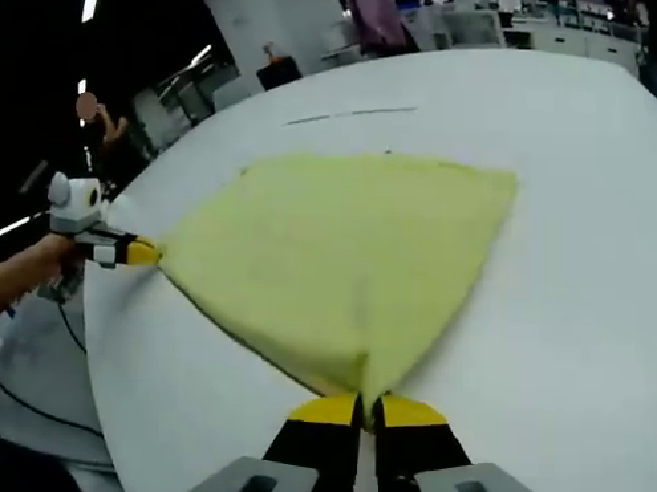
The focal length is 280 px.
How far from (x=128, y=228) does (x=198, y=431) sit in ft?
2.171

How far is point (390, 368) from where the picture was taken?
11.9 cm

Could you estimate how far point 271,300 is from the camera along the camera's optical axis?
0.601 ft

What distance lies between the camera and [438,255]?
6.17 inches

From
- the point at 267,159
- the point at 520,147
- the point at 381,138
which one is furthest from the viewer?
the point at 267,159

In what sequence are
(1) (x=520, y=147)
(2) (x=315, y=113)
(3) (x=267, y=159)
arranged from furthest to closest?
1. (2) (x=315, y=113)
2. (3) (x=267, y=159)
3. (1) (x=520, y=147)

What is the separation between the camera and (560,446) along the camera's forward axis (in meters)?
0.065

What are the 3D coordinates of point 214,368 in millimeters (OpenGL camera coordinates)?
(-85, -86, -179)

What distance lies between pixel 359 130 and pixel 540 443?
39.8 centimetres

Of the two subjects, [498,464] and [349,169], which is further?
[349,169]

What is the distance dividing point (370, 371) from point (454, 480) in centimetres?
7.7

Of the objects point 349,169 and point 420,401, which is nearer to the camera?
point 420,401

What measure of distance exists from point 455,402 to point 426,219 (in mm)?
119

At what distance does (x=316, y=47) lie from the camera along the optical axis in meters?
2.491

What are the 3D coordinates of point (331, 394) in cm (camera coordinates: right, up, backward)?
(0.0, -7.5, -12.8)

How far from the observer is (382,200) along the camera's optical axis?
0.214 metres

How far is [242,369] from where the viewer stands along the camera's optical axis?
169 millimetres

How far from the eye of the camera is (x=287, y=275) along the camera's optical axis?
194mm

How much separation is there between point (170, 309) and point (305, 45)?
3065 millimetres

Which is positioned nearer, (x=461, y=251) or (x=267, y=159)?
(x=461, y=251)

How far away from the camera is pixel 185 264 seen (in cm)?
28.6

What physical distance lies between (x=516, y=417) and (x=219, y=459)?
0.546ft

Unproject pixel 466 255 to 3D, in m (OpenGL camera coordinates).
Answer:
(0.080, -0.005, -0.150)
